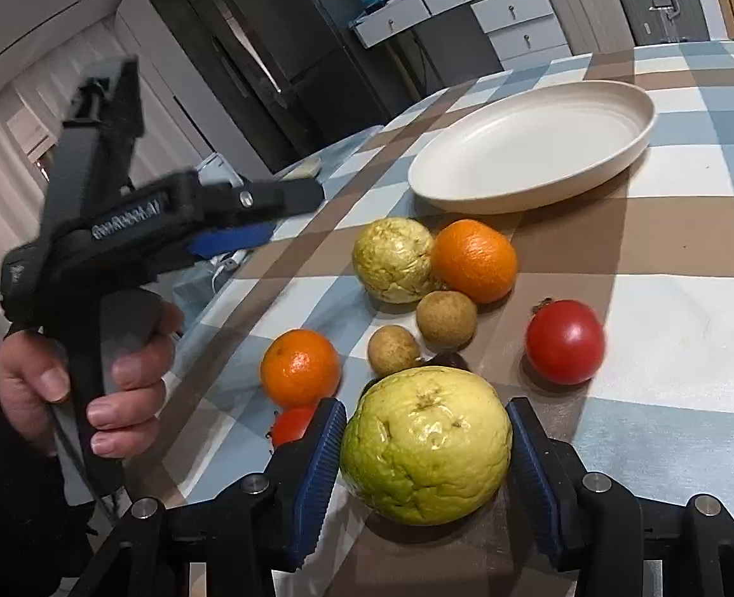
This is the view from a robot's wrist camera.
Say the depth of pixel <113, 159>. approx. 15.7 cm
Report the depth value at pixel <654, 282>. approx. 13.4 cm
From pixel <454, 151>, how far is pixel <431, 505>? approx. 30.3 cm
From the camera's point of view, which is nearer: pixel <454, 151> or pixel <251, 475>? pixel <251, 475>
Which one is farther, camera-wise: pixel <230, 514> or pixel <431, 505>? pixel <431, 505>
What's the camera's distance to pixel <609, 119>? approx. 24.0 cm
